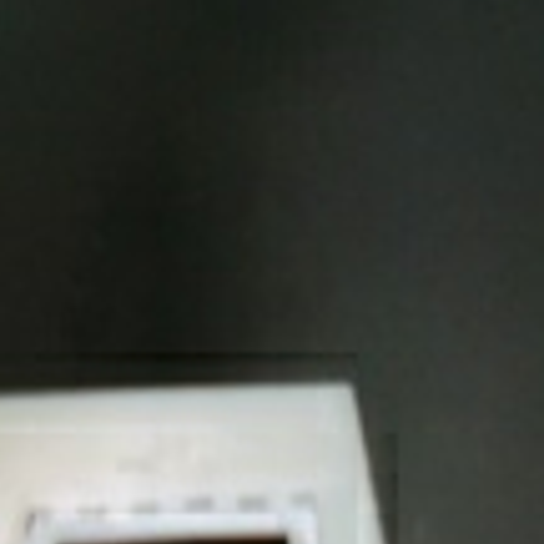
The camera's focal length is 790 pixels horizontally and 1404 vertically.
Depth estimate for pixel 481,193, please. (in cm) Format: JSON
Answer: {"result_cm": 12.8}
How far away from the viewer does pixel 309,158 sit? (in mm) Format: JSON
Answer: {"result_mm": 126}
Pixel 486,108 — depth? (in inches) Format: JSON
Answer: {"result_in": 4.9}
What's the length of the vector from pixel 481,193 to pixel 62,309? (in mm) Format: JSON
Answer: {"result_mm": 68}
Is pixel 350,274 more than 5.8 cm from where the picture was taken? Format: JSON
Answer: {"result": true}
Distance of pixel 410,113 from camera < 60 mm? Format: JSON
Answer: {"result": false}
